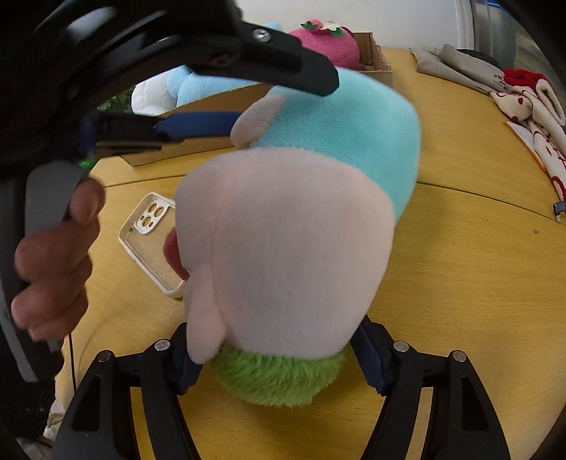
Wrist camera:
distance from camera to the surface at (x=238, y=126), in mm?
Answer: I'd say 89 mm.
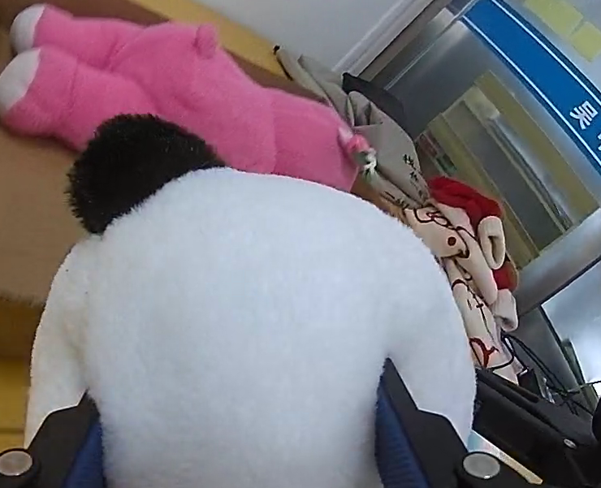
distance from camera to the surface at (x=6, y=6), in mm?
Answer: I'd say 351 mm.
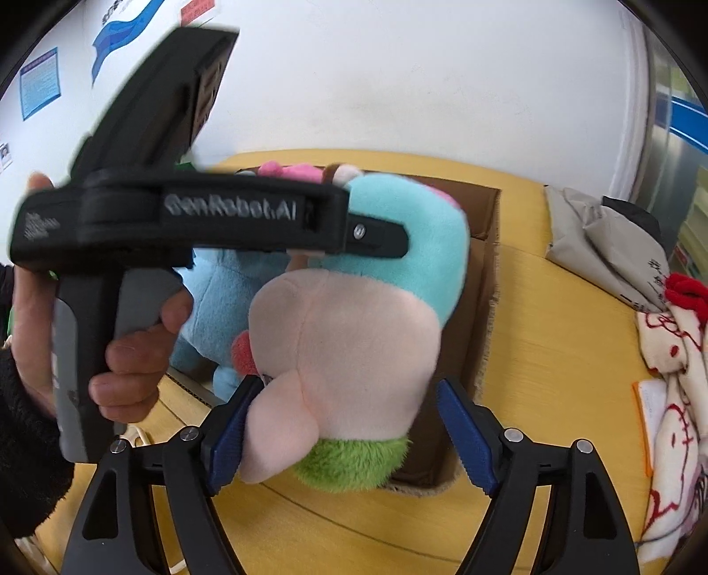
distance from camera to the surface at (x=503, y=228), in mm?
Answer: I'd say 399 mm.
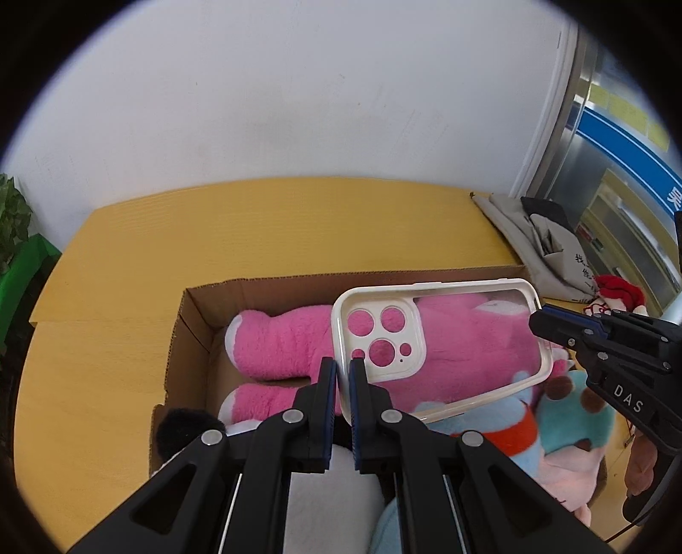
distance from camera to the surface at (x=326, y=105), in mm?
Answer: I'd say 444 mm.
